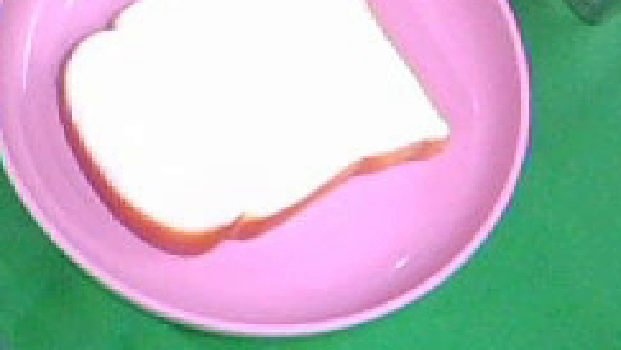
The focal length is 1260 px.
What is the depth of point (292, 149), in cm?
48.1
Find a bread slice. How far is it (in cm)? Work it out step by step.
Pixel: (251, 85)
Endpoints: (90, 178), (380, 27)
Span in the image = √((380 - 90)² + (178 - 27)²) = 327 px
True span ≈ 13.2 cm
Distance = focal length × true span / span in the image = 1260 × 13.2 / 327 = 50.9 cm
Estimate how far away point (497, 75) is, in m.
0.506
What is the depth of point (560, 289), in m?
0.510
